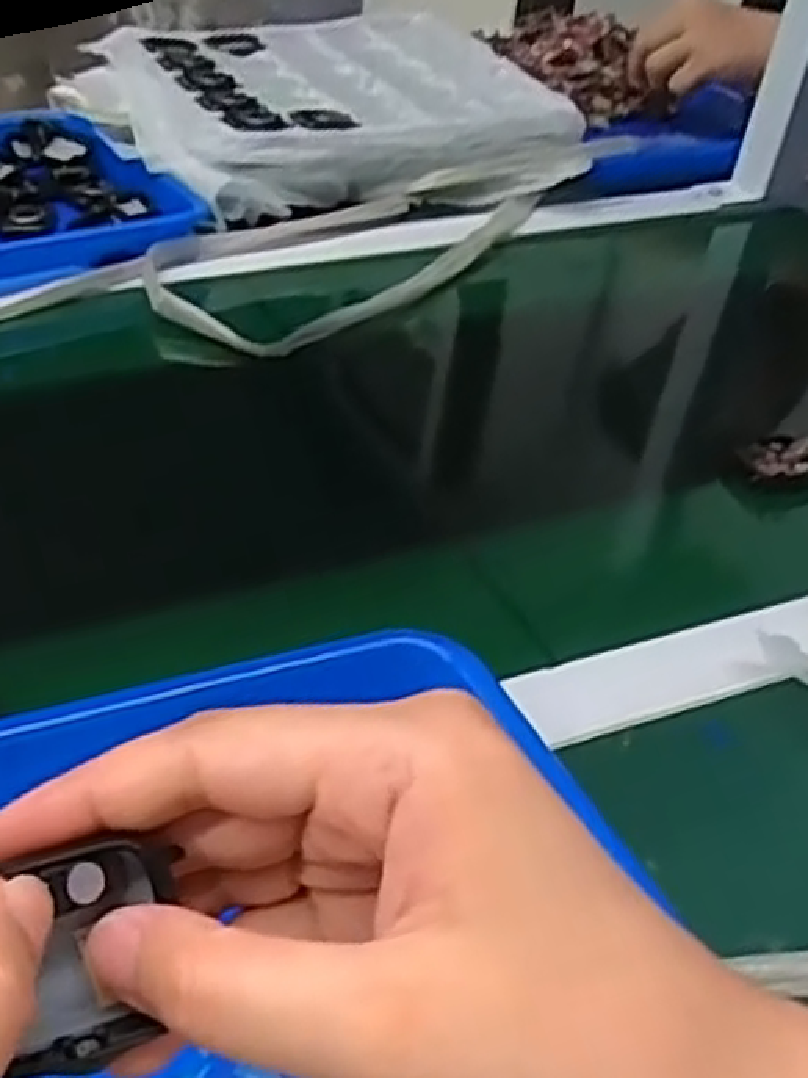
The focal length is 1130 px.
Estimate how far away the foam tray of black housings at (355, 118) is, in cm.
86.7
